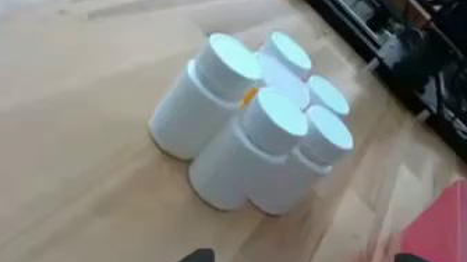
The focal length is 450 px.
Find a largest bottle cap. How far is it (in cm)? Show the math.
Pixel: (273, 121)
Endpoints: (251, 104), (296, 144)
Span in pixels = sqrt((296 - 251)^2 + (144 - 104)^2) = 60 px
Real span ≈ 3.2 cm
Distance from the camera = focal length * real span / span in pixels = 450 * 3.2 / 60 = 24.0 cm
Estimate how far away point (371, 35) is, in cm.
73.4
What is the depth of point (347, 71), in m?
0.598
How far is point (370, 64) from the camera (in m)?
0.672
